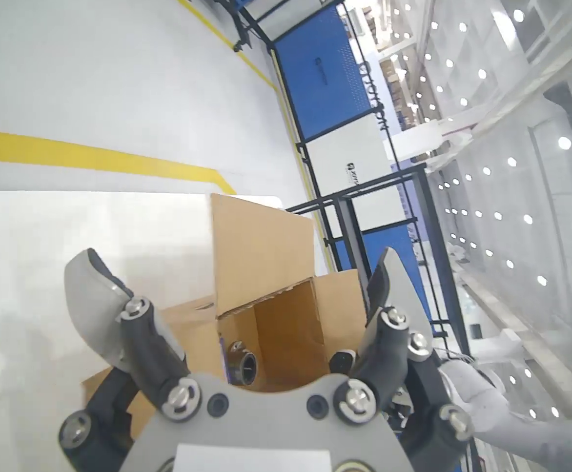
### Tell me how far into the scene the spot at (x=329, y=260) sits, measured from the camera.
A) 151cm B) 675cm C) 320cm
C)

### The spot at (x=299, y=430): less than 8.6cm from camera?
A) Yes B) No
A)

### Order the spot at (x=217, y=60) and the spot at (x=308, y=111) by distance to the camera: which is closest?
A) the spot at (x=217, y=60) B) the spot at (x=308, y=111)
A)

### Distance from the spot at (x=329, y=260) to the spot at (x=217, y=60)?
A) 492cm B) 252cm C) 129cm
B)

### Is the spot at (x=101, y=14) or the spot at (x=147, y=224) the nearer one?
A) the spot at (x=147, y=224) B) the spot at (x=101, y=14)
A)

### Camera-to-spot at (x=124, y=180) range?
A) 96cm B) 44cm C) 20cm
A)

